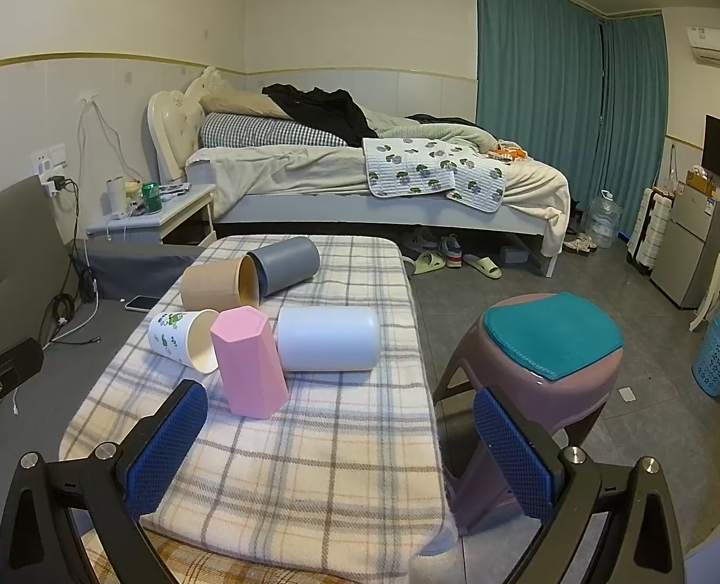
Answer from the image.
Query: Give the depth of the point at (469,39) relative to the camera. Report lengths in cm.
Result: 208.7 cm.
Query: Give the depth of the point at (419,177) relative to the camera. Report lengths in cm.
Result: 134.5 cm.
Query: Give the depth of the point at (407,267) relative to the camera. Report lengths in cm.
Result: 148.8 cm.
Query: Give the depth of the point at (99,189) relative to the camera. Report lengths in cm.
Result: 91.8 cm.
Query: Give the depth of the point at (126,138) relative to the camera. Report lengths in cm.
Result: 102.1 cm.
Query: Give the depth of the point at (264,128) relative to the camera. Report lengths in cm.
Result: 142.2 cm.
